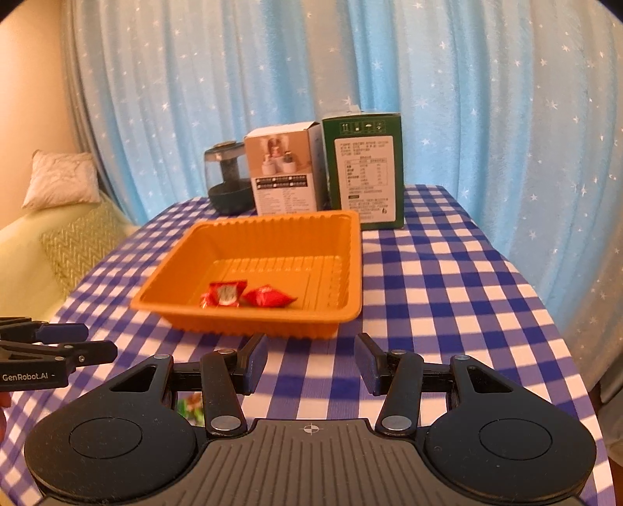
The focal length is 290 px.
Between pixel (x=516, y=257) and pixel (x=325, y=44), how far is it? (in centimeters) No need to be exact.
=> 80 cm
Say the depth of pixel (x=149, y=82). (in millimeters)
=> 846 mm
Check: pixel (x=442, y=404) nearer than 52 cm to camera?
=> yes
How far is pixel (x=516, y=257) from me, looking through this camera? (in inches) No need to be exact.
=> 29 in
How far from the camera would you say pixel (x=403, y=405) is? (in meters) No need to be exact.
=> 0.06 m
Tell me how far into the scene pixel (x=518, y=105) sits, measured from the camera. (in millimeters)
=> 504 mm
